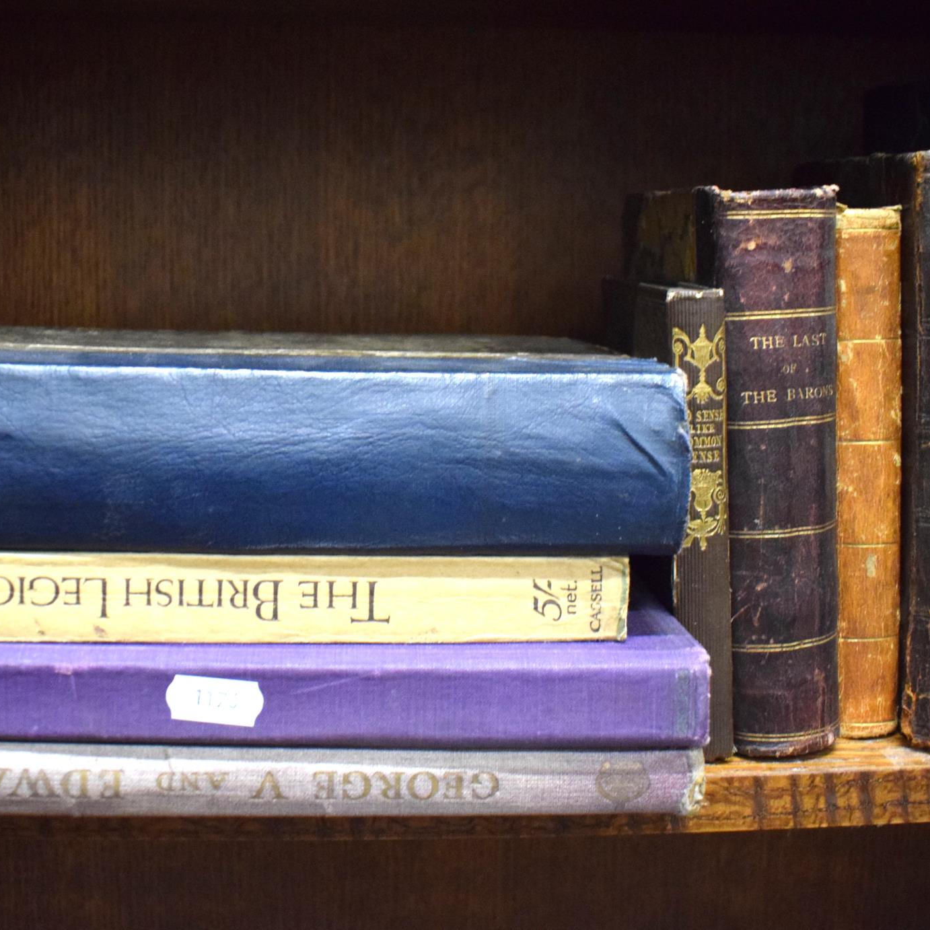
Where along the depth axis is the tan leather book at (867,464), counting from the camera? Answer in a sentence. The picture puts the tan leather book at (867,464) at a depth of 46.4 centimetres.
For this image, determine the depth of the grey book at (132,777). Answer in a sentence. Along the camera's viewing axis, the grey book at (132,777) is 42.0 centimetres out.
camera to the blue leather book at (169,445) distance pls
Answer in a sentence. The blue leather book at (169,445) is at a depth of 41.3 centimetres.
